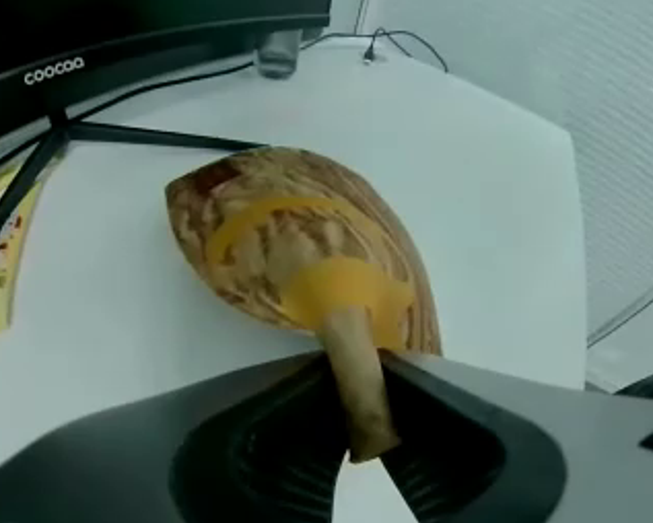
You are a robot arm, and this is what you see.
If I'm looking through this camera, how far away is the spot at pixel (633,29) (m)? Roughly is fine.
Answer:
0.35 m
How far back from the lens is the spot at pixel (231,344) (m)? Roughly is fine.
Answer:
0.19 m
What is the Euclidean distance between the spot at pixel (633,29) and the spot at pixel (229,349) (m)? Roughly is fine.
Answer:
0.90 m
